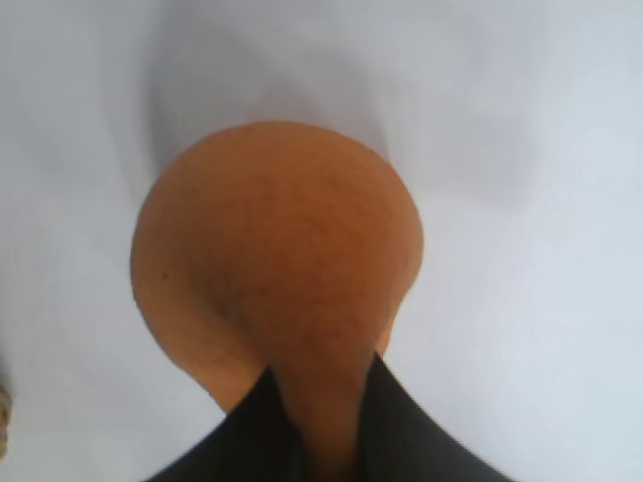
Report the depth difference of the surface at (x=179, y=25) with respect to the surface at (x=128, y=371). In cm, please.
-5 cm.
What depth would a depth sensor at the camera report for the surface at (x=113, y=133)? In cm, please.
15 cm.
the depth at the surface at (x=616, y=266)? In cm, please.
15 cm.
